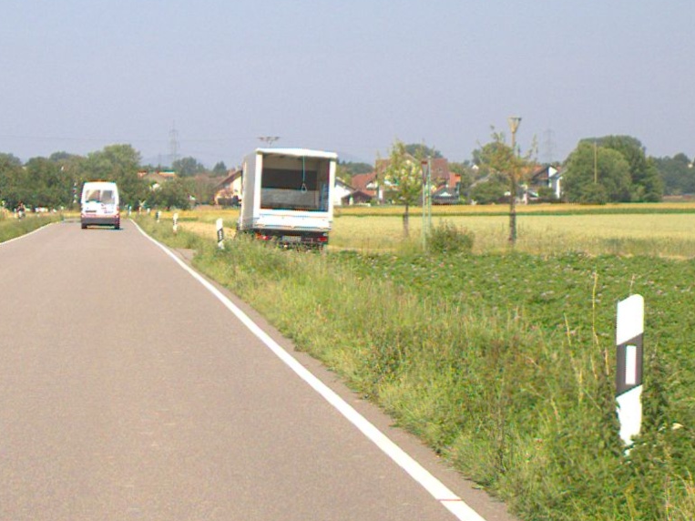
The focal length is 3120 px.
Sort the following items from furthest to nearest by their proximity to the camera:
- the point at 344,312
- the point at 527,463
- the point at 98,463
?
the point at 344,312 → the point at 98,463 → the point at 527,463

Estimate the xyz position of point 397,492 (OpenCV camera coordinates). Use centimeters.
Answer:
(25, 119, 1612)

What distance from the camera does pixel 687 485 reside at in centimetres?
1277

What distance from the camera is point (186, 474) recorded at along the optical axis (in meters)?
17.1

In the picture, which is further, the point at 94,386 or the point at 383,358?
the point at 383,358

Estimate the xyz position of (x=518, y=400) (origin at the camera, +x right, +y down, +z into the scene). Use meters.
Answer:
(1.04, 0.84, 19.05)

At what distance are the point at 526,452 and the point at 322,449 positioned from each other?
2.73 meters

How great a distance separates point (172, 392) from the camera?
24008 mm

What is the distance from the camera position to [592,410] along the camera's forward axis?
16952 millimetres

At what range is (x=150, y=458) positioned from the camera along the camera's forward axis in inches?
707

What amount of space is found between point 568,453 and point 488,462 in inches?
58.6

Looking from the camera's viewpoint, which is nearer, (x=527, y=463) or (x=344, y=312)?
(x=527, y=463)

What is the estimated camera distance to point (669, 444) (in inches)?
593

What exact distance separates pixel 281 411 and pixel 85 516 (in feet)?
24.1

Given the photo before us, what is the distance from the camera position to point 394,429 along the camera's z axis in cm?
2057

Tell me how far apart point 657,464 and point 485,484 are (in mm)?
3542

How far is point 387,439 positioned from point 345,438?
0.27 m

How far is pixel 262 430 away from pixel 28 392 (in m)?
4.11

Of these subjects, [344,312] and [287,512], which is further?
[344,312]

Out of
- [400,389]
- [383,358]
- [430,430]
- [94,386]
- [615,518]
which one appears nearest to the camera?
[615,518]

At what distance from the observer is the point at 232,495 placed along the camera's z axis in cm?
1585

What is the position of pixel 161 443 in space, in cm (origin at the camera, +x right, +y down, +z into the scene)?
(-114, 111, 1912)

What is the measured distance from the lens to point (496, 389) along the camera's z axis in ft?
64.8
